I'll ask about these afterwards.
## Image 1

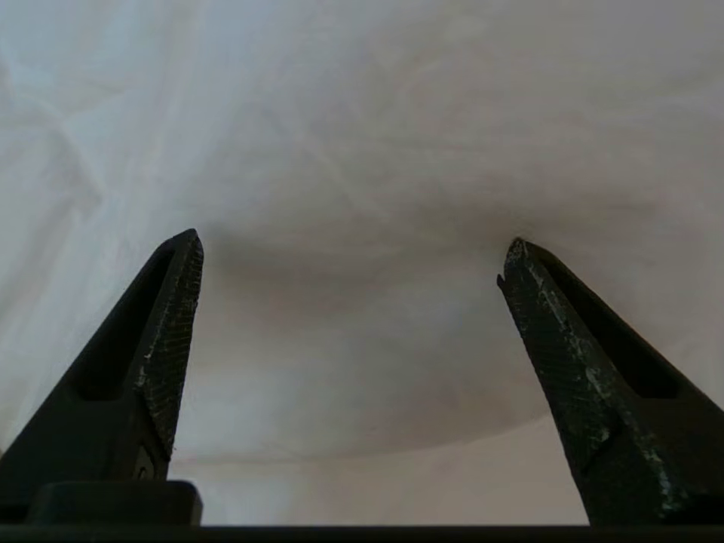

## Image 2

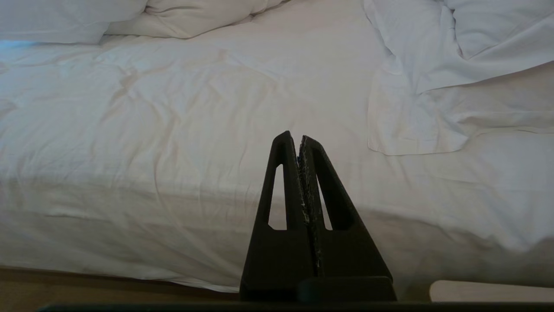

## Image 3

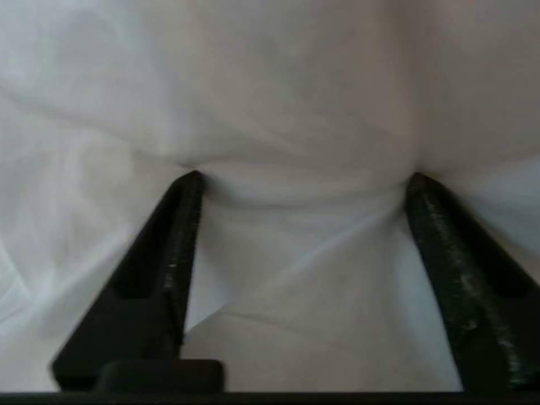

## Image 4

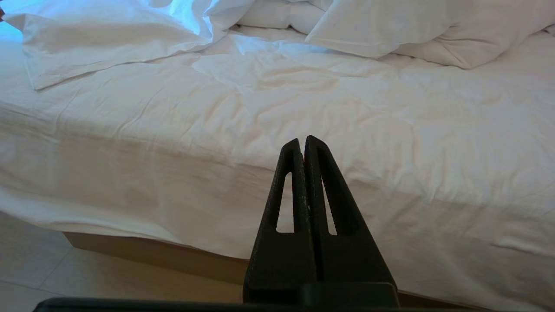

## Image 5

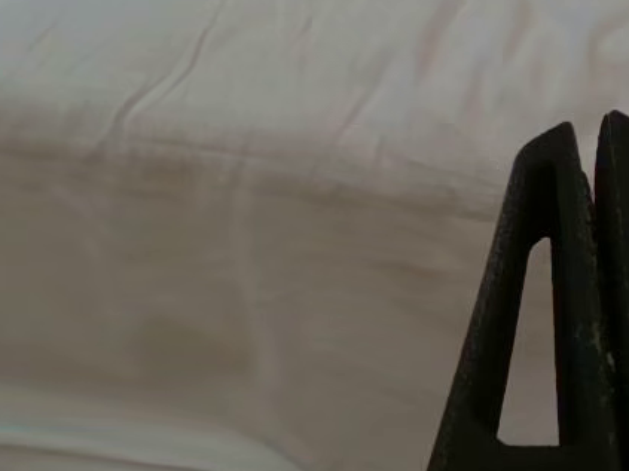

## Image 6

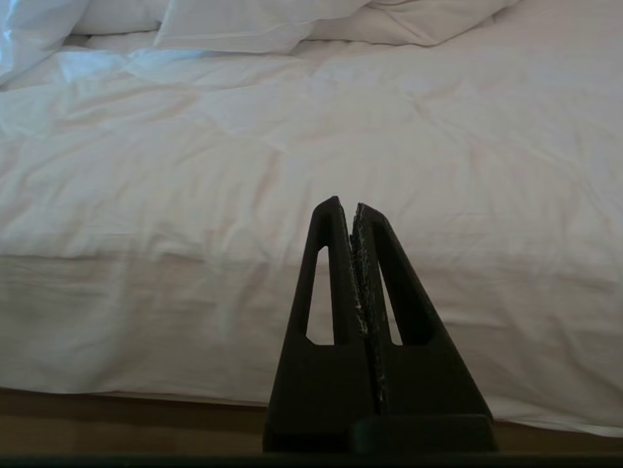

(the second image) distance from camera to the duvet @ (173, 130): 16.4 in.
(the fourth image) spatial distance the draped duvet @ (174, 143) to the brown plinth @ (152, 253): 19.3 in.
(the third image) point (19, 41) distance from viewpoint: 5.4 in.
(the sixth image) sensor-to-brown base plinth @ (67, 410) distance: 31.9 in.
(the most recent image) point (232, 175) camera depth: 16.7 in.
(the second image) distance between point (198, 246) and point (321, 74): 14.1 in.
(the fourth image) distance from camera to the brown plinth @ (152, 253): 31.0 in.
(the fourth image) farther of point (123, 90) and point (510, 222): Point (123, 90).
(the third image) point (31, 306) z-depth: 5.0 in.
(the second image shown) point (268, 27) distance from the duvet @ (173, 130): 17.7 in.
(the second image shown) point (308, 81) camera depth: 19.6 in.
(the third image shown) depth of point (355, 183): 4.3 in.
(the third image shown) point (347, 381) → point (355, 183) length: 2.5 in.
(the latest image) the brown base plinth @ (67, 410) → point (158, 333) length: 20.8 in.
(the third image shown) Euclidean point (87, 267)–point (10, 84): 2.9 in.
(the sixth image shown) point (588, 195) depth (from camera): 15.0 in.
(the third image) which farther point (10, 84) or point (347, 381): Point (10, 84).
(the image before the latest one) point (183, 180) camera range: 18.4 in.
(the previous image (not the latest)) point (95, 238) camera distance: 20.1 in.
